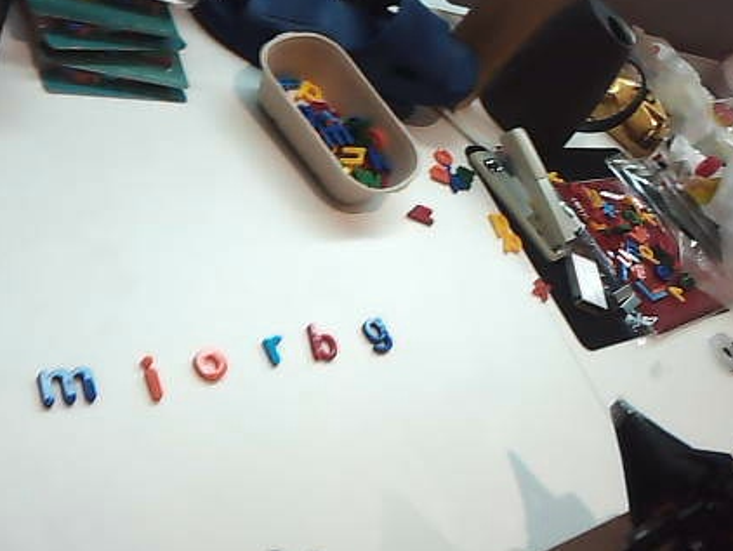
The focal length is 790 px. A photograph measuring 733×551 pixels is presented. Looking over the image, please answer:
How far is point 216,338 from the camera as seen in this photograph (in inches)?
23.42

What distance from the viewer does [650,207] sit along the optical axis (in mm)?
1094

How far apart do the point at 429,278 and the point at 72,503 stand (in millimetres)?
404

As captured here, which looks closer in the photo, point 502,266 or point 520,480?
point 520,480

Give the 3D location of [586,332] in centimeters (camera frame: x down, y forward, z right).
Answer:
(6.3, 86.3, 24.0)

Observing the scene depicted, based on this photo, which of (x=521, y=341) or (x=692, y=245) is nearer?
(x=521, y=341)

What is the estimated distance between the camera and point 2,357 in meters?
0.499

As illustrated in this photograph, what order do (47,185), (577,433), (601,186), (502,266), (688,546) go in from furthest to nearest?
(601,186) → (502,266) → (577,433) → (47,185) → (688,546)

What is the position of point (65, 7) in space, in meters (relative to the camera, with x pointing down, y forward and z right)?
(-0.218, 0.643, -0.245)

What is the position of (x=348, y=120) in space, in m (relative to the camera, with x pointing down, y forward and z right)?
(-0.158, 0.801, -0.019)

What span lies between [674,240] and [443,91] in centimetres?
42.1

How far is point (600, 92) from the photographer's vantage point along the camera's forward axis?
3.282 feet

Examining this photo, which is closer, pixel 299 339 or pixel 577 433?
pixel 299 339

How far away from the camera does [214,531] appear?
1.673ft

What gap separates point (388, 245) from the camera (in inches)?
30.15

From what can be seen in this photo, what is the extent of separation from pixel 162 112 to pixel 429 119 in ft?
1.163

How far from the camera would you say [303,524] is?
1.798ft

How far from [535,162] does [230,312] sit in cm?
44.0

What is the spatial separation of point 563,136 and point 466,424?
49.9 centimetres

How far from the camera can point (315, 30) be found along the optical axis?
0.799 m

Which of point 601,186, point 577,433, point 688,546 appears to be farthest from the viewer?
point 601,186

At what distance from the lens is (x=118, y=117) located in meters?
0.668

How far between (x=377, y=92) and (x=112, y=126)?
0.299 metres
